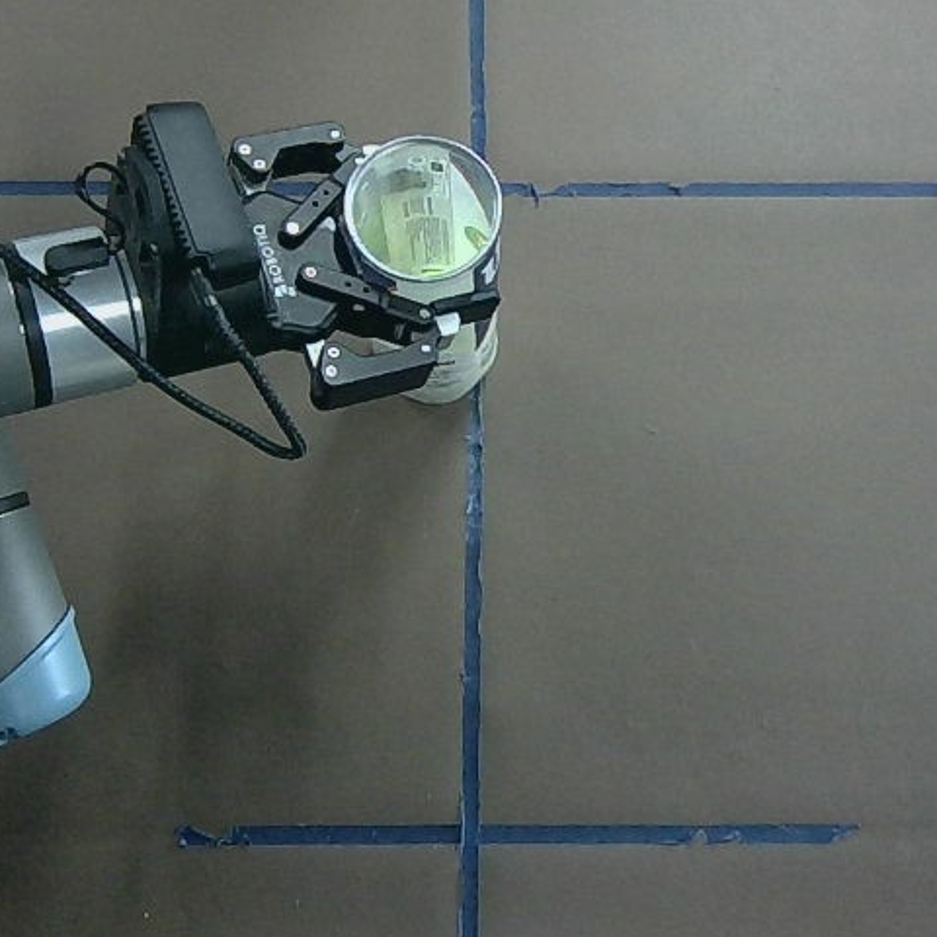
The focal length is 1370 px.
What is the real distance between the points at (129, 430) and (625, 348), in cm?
31.0
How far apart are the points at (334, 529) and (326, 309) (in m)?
0.21
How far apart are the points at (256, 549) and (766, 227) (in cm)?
38.3
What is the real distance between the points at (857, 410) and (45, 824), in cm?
53.4
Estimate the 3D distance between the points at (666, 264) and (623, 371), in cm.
8.0
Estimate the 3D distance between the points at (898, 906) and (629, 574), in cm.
23.1
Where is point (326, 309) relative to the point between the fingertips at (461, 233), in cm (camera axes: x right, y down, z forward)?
-6.2, 4.1, -5.5
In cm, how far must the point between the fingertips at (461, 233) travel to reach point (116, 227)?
18.5
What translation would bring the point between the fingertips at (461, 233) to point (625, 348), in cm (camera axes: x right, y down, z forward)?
9.8, 5.9, 15.8
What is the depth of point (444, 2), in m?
0.94
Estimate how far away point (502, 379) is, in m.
0.85
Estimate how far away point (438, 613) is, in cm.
79.7
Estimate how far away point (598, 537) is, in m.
0.82
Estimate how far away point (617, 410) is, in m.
0.85
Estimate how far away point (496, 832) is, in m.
0.76
